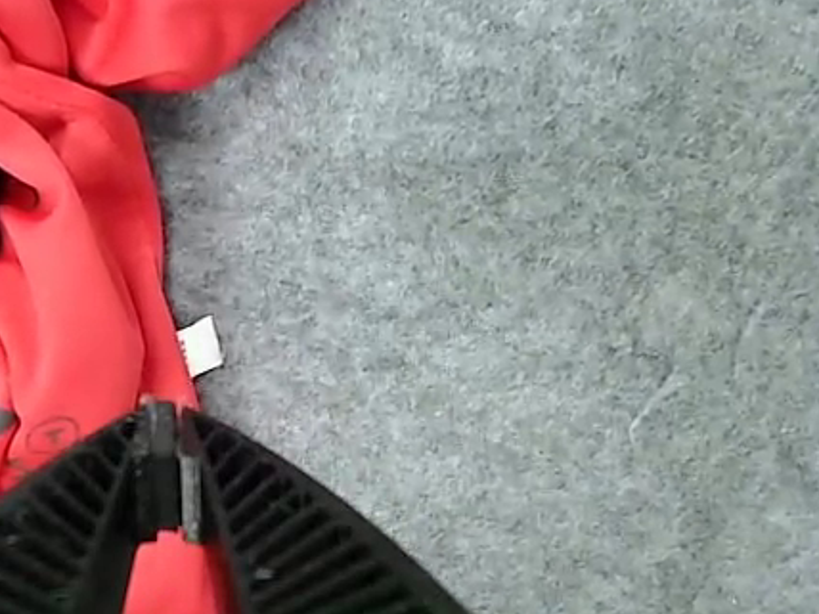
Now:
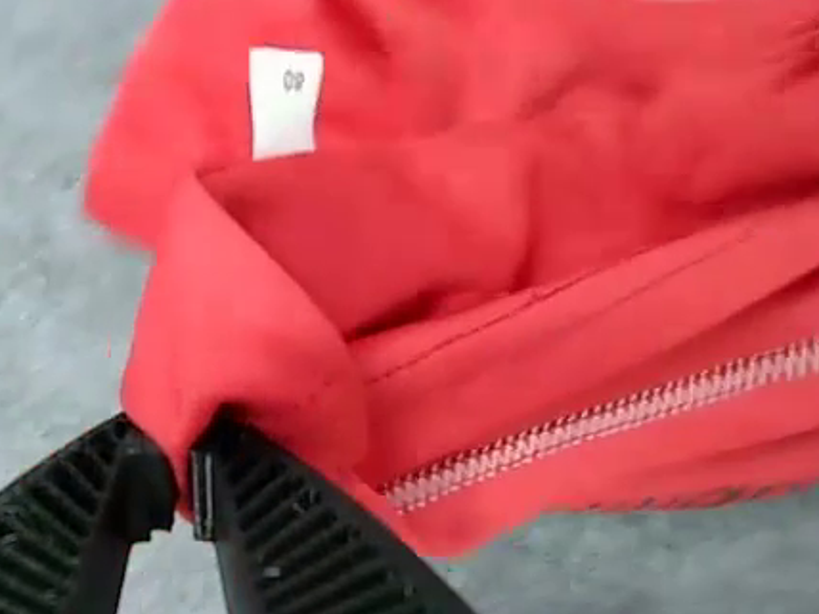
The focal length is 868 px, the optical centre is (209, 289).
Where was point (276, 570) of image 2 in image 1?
on the gripper
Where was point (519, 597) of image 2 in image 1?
out of view
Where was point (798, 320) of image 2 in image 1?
out of view
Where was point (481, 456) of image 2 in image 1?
out of view
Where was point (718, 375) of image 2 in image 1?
out of view
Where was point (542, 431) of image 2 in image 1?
out of view
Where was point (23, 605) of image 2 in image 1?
on the gripper
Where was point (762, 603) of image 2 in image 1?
out of view
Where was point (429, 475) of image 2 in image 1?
out of view
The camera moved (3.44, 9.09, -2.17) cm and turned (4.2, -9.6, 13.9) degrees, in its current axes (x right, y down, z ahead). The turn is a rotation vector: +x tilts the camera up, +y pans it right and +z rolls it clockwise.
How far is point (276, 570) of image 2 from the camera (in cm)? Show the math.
Match in image 1: it moves with the camera, so can't triangulate
Depth ≈ 9.5 cm
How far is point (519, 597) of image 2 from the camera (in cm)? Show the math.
Match in image 1: out of view, so can't triangulate
Depth ≈ 26.3 cm
